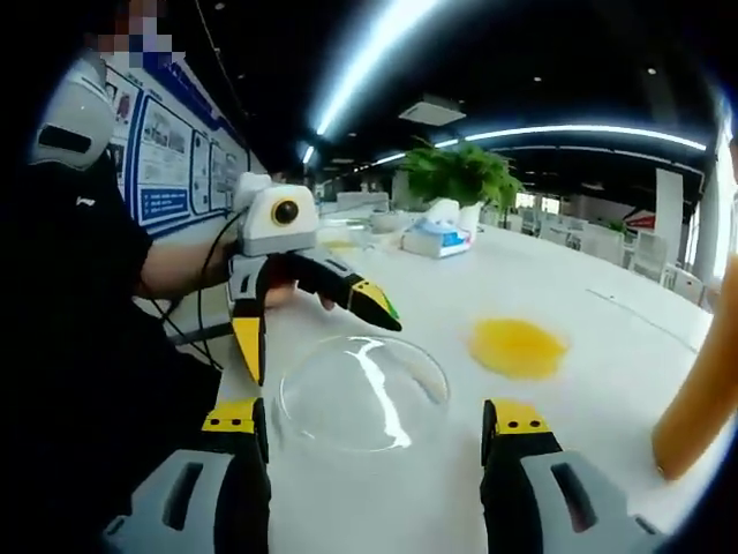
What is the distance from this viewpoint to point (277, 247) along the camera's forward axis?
0.211m

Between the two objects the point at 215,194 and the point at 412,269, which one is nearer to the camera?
the point at 412,269

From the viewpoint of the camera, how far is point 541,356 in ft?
0.588

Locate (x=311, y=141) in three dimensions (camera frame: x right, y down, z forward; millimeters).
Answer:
(-1632, -3425, 4996)

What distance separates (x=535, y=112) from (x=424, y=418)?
4.562 meters

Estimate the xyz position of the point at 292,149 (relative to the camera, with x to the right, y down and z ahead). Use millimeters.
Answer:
(-2217, -3406, 5235)

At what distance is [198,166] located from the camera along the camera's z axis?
2.173 metres

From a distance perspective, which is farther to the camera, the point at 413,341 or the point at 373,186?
the point at 373,186

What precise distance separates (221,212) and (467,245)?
4.120 metres

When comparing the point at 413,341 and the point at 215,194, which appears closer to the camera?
the point at 413,341

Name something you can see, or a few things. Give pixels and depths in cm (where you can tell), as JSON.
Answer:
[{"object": "potted plant", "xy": [462, 172], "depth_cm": 56.6}, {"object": "table", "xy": [600, 289]}, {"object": "tissue box", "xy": [438, 241], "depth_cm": 47.7}, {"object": "clear Petri dish lid", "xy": [364, 392]}]

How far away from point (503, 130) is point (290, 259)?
5158mm

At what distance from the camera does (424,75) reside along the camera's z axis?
2413 millimetres

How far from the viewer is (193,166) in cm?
199.9

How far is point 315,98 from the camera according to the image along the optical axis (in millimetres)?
3204

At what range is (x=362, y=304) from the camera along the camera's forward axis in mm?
198

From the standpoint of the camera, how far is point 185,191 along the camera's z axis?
1.883 m

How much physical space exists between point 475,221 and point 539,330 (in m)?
0.524
